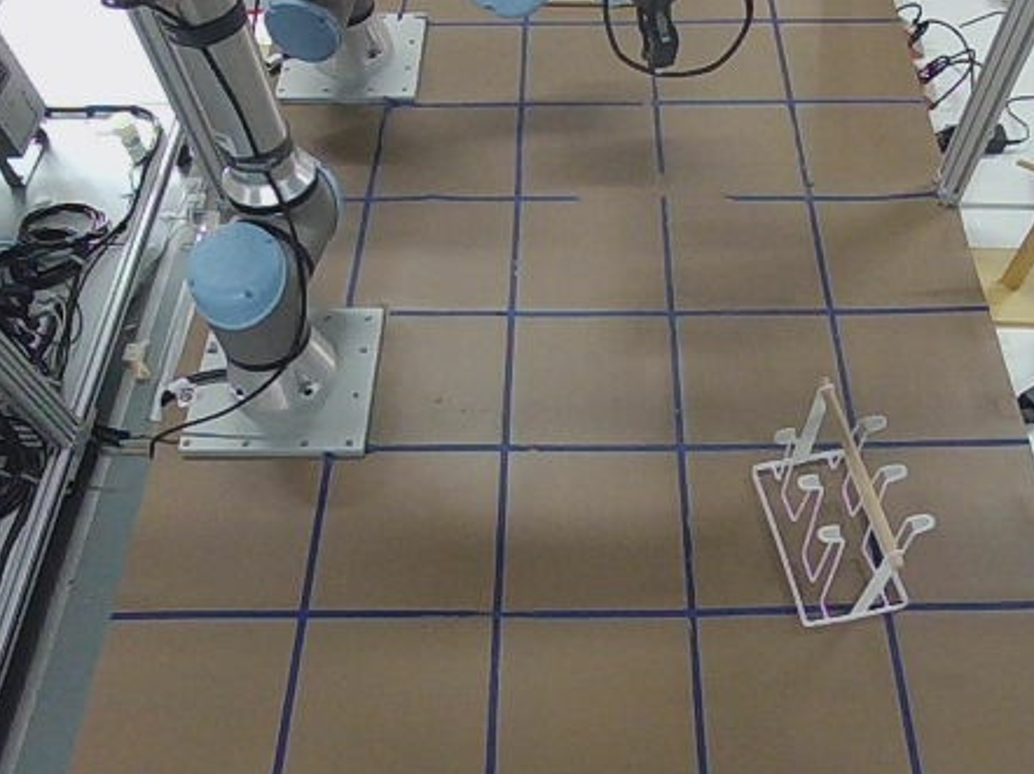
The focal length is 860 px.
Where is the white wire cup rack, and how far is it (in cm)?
(824, 501), 113.9 cm
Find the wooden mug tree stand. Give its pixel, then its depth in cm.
(1023, 281), 139.4 cm
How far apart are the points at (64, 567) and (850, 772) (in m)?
1.796
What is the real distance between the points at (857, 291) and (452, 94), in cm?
81.3
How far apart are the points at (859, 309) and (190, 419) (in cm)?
97.9
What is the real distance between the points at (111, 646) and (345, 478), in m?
0.343
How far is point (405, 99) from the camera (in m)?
1.538
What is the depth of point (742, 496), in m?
1.145
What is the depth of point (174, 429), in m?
1.194
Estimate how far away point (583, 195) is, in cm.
142.8
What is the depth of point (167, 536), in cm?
111.6
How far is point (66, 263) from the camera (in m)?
2.219
